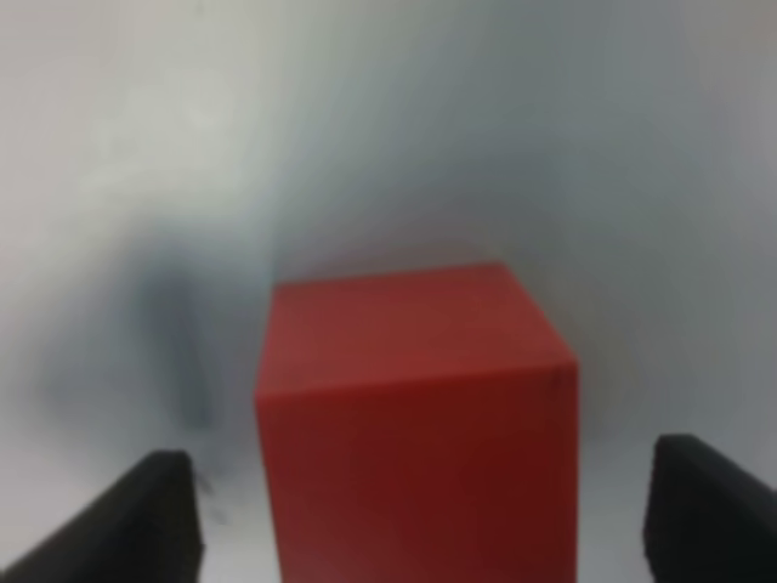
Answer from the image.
<question>Distance of the red block from the lens in metres?</question>
<answer>0.087</answer>
<question>Teleop question: on the wrist feed, do I drive up or down to aim at the red block?</question>
<answer>up</answer>
